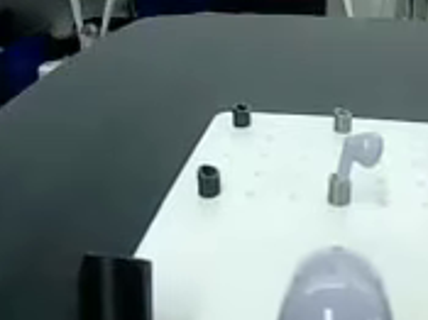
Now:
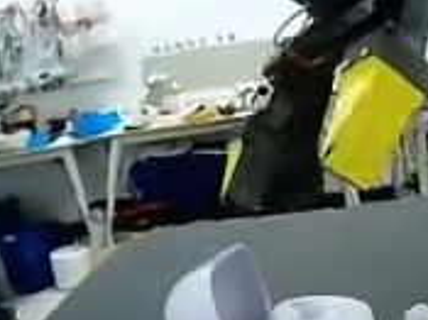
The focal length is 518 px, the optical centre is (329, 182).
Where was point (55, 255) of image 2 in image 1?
[43, 67]
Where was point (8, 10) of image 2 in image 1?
out of view
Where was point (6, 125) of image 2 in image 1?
out of view
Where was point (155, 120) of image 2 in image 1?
out of view
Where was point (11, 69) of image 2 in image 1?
out of view
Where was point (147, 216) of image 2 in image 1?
hidden
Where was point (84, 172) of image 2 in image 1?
out of view
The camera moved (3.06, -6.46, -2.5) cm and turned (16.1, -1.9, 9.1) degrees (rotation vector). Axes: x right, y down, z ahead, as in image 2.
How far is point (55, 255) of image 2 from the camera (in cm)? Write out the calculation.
Same point in image 1: (43, 67)
Lens distortion: too large to triangulate
Estimated depth ~ 244.1 cm
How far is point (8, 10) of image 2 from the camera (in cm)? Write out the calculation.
Same point in image 1: out of view, so can't triangulate
Estimated depth ~ 290.0 cm
